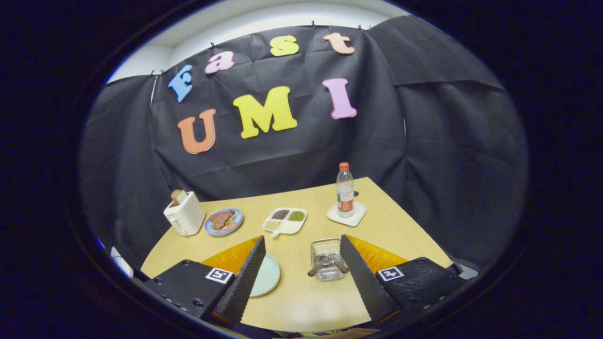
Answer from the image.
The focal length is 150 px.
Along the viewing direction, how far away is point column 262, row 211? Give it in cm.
~66.0 cm
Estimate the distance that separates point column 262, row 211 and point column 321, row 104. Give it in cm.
~76.1 cm
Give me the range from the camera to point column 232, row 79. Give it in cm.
~70.2 cm
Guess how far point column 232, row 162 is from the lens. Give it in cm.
~89.1 cm
